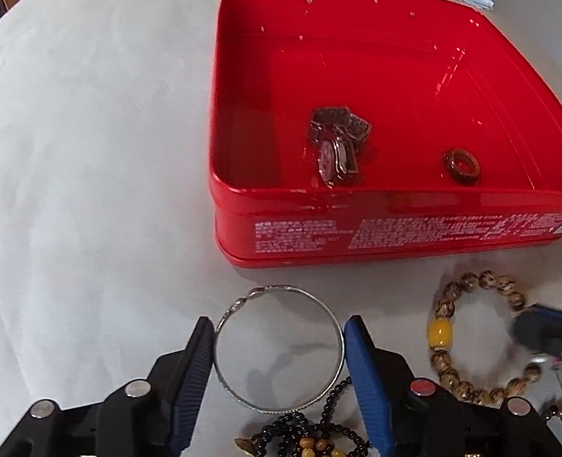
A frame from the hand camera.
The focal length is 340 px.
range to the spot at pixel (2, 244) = 6.3 in
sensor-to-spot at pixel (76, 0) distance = 12.7 in
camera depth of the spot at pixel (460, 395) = 5.6 in
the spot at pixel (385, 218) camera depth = 5.3 in
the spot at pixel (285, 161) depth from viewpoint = 8.1 in
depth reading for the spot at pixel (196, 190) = 7.5 in
